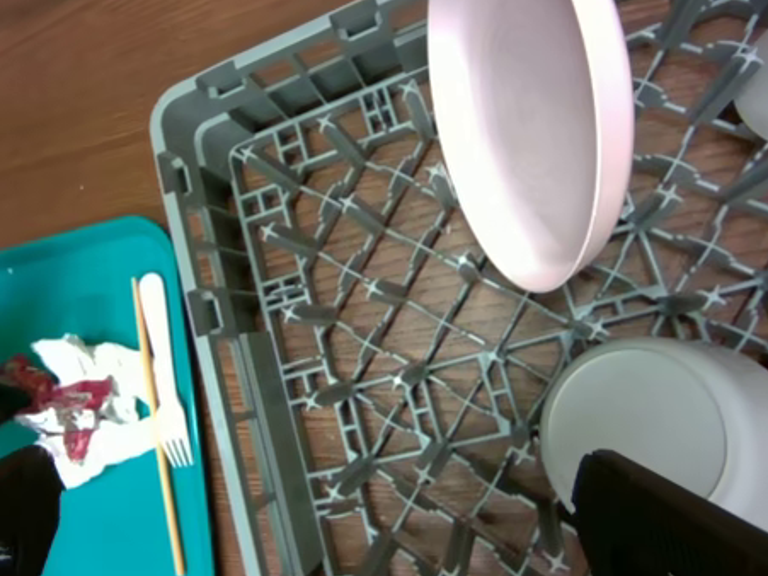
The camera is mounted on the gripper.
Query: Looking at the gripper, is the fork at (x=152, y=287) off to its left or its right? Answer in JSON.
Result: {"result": "left"}
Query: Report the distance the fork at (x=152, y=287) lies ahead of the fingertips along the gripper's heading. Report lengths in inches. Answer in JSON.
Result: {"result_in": 13.4}
